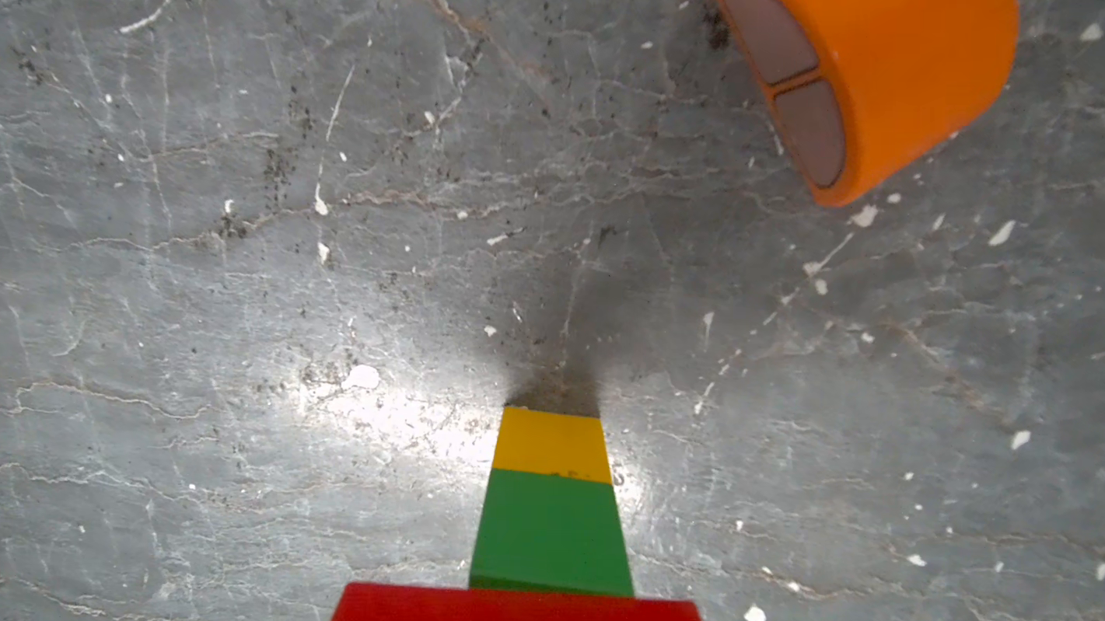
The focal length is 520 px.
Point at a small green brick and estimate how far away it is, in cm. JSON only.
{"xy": [549, 544], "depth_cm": 11.1}
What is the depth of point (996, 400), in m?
0.159
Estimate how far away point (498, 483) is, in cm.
12.9
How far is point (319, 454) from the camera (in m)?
0.182
